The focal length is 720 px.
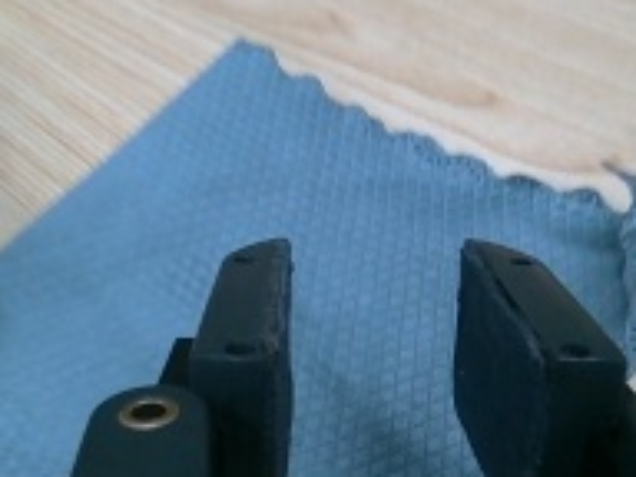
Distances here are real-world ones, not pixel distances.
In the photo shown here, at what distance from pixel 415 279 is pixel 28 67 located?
0.124 m

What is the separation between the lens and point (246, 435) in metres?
0.074

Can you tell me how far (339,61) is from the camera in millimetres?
189

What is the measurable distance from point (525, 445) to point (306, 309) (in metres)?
0.074

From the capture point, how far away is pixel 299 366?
0.453 ft

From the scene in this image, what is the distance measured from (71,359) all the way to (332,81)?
3.68 inches

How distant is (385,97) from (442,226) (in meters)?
0.042

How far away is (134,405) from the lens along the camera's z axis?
7.1 cm

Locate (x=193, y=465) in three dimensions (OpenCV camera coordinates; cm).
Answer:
(-1.1, 2.0, 6.3)

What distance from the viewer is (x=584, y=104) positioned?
173 millimetres

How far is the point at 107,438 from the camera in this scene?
2.59 inches

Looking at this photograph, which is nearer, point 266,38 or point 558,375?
point 558,375

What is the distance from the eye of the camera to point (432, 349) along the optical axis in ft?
0.453

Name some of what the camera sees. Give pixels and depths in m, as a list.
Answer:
- cloth (279, 180): 0.167 m

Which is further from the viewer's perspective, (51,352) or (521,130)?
(521,130)

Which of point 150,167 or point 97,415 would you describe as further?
point 150,167

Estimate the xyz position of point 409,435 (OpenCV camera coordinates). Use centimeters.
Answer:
(1.6, 3.6, 12.8)

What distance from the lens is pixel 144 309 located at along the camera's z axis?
0.488 feet
